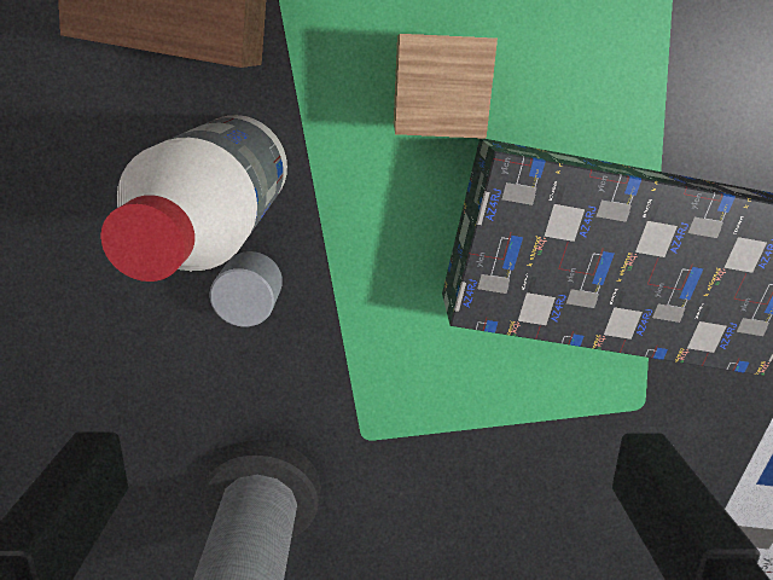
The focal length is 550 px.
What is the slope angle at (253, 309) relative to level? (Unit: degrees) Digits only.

0

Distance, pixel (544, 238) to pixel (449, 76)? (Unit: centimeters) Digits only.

10.2

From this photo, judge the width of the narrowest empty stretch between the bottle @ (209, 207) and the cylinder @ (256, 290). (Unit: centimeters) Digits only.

2.8

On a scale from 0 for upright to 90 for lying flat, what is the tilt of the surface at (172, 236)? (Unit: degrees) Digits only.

90

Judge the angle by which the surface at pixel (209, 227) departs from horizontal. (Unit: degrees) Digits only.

62

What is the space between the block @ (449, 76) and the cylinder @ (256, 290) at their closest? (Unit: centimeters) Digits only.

11.8

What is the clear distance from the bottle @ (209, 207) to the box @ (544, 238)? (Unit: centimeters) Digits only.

11.3

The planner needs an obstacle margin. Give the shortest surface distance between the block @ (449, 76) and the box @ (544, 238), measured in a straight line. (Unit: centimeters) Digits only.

0.8

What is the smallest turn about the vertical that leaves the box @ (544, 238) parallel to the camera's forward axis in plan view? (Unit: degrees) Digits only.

78

